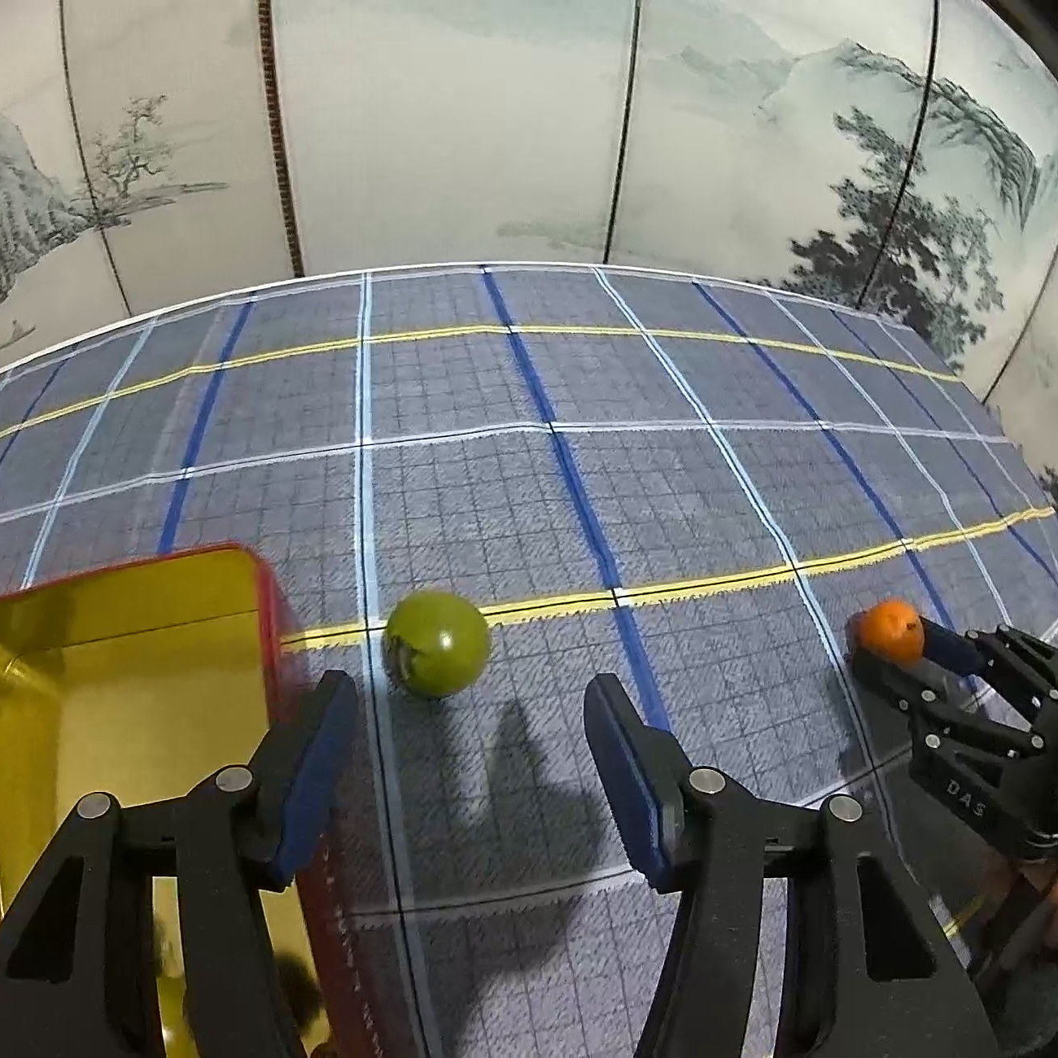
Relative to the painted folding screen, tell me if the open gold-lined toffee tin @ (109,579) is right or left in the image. left
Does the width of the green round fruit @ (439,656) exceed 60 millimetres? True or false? false
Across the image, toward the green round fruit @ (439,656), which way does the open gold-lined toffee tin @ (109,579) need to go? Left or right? right
